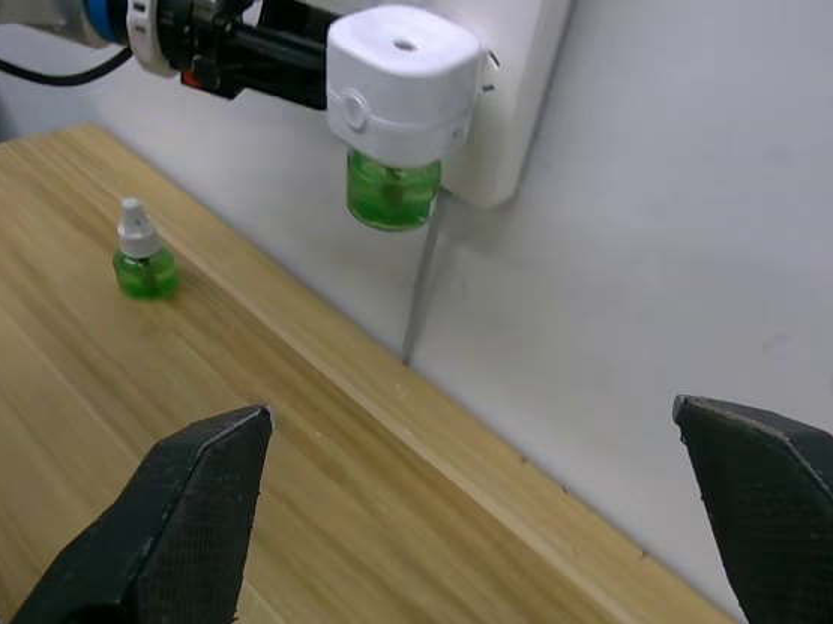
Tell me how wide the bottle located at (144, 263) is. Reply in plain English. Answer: About 3.6 cm.
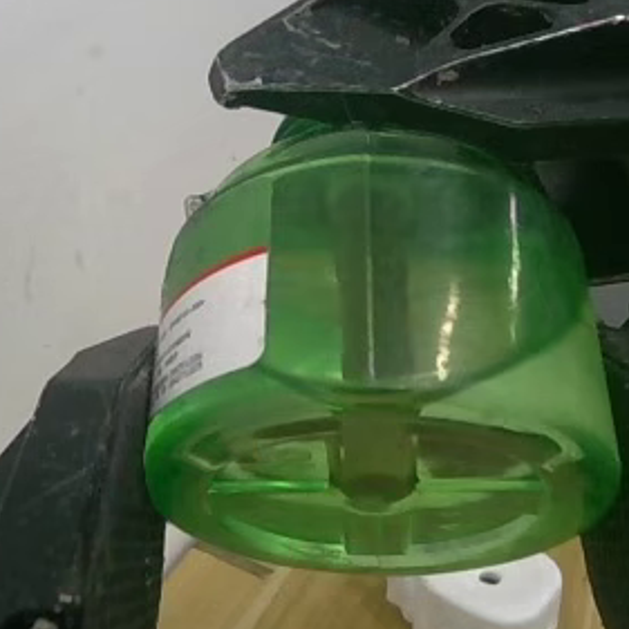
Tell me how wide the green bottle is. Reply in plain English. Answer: About 3.9 cm.
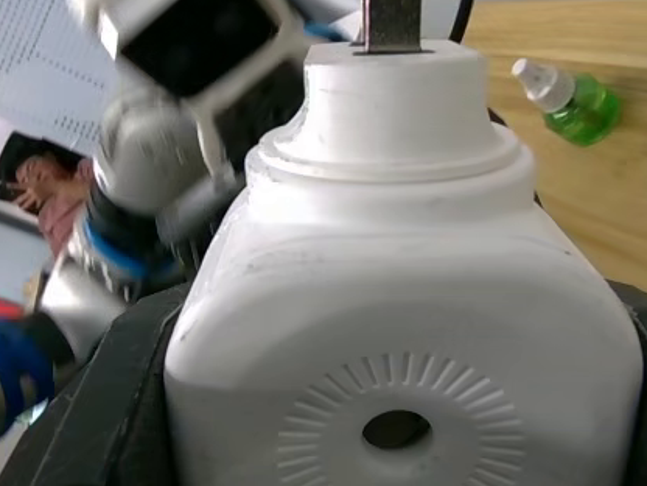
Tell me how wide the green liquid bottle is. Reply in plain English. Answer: About 3.7 cm.
